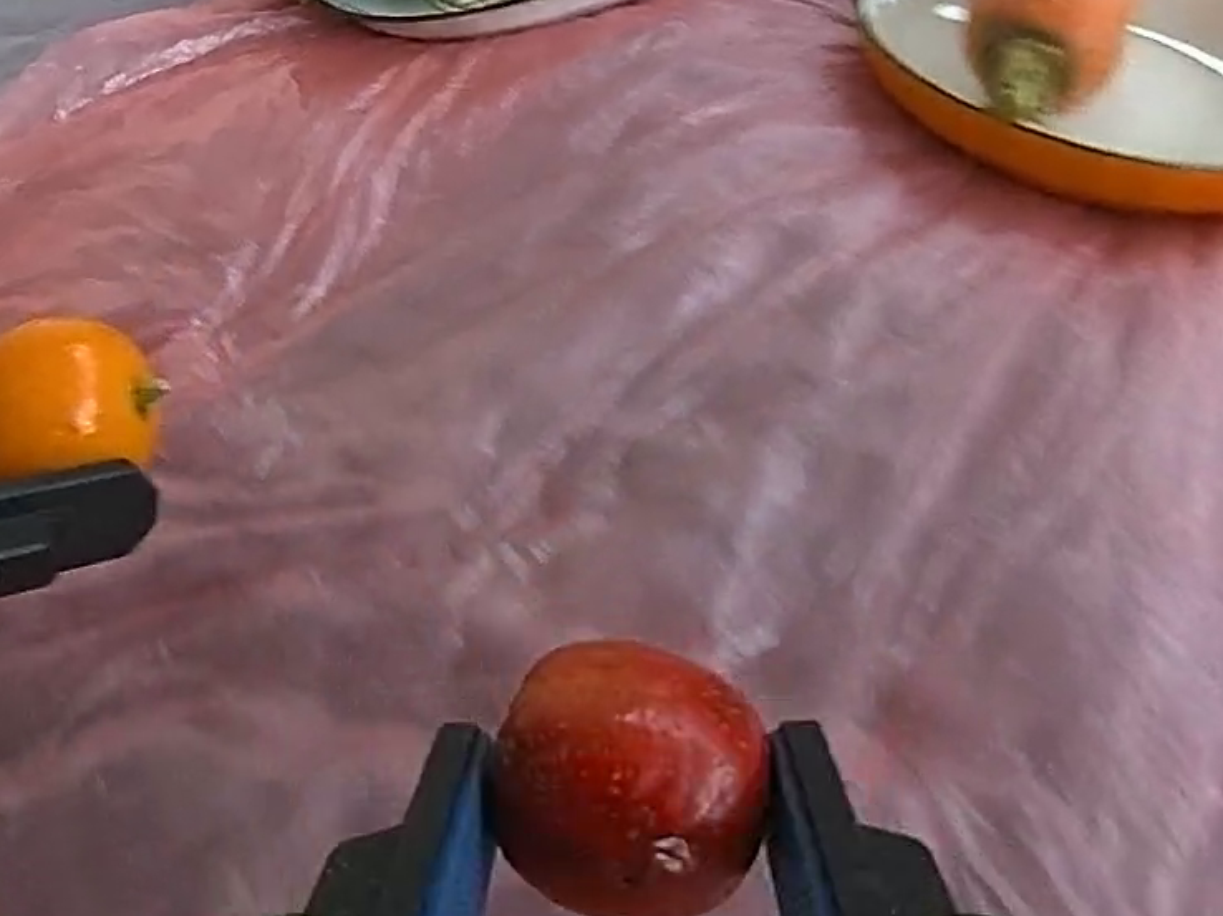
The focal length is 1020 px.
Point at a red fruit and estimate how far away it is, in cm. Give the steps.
Location: (633, 762)
Opposite edges: (496, 770), (767, 796)
Span in pixels = √((767 − 496)² + (796 − 770)²) = 272 px
Actual span ≈ 2.9 cm
Distance from the camera = focal length × actual span / span in pixels = 1020 × 2.9 / 272 = 10.9 cm
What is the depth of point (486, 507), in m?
0.210
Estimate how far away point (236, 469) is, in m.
0.225
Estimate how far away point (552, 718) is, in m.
0.107
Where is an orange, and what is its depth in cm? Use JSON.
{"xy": [53, 396], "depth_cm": 15.4}
